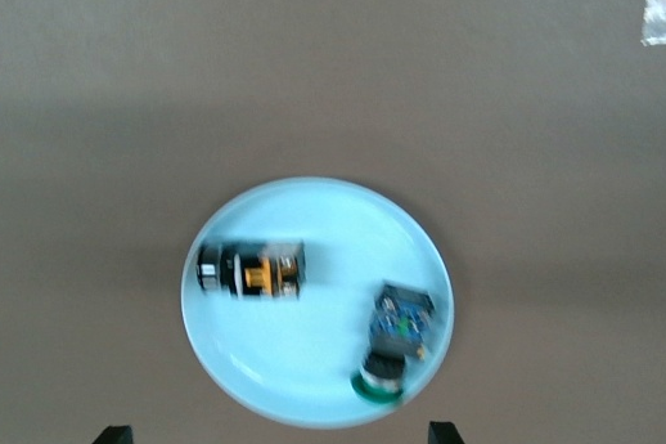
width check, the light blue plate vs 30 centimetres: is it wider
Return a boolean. false
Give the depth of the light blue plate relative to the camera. Approximately 36.5 centimetres.
